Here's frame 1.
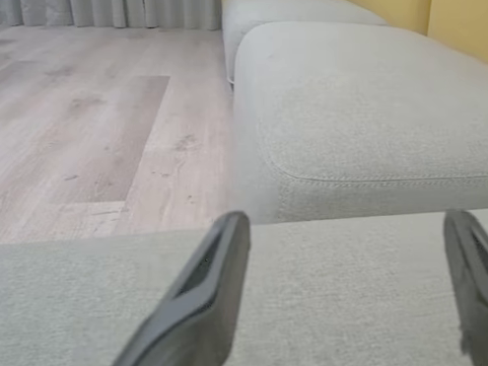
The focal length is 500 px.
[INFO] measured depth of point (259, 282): 1 ft.
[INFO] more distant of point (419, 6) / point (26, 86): Point (26, 86).
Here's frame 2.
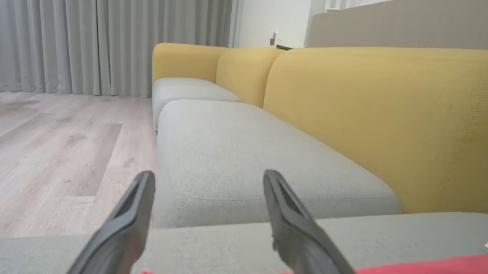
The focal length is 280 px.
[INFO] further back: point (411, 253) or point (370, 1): Point (370, 1).
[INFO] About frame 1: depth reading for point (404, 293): 1 ft.
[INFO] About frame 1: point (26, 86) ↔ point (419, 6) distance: 5 ft.
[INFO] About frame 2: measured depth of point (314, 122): 4 ft.
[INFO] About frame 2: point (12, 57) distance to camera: 9 ft.
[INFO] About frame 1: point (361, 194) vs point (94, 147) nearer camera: Point (361, 194).
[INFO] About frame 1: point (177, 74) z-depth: 8 ft.
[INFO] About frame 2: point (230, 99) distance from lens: 6 ft.
